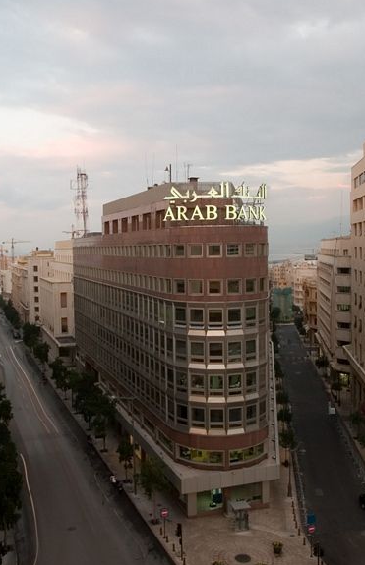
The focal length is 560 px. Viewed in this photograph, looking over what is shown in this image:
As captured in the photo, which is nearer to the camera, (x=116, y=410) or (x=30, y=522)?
(x=30, y=522)

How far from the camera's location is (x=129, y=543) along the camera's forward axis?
4897 cm

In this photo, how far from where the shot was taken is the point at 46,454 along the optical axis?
7199 centimetres

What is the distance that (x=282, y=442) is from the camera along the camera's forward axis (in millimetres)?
62429

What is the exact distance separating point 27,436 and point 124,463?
63.0ft

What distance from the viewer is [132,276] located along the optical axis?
232ft

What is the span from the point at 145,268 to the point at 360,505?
3363 cm

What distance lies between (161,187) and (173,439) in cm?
2942

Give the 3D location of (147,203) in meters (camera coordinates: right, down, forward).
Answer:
(-4.59, -10.22, 72.49)

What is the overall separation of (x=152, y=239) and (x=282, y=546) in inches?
1292

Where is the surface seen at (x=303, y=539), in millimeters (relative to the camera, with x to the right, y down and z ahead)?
(10412, 22162, 48460)

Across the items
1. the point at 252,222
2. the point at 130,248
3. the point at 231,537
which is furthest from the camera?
the point at 130,248

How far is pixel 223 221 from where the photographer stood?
194 ft

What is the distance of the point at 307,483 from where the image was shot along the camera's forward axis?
61.4 metres

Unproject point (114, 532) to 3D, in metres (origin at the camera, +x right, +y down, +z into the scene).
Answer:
(-6.15, 22.65, 51.30)

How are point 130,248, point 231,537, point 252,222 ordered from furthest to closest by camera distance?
point 130,248 → point 252,222 → point 231,537

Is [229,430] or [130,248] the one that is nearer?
[229,430]

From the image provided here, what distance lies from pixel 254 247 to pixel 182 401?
1705 cm

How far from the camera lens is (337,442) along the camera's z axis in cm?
7489

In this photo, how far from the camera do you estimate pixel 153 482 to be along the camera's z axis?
5243 centimetres

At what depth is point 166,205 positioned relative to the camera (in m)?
63.9

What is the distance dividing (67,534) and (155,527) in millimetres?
8016
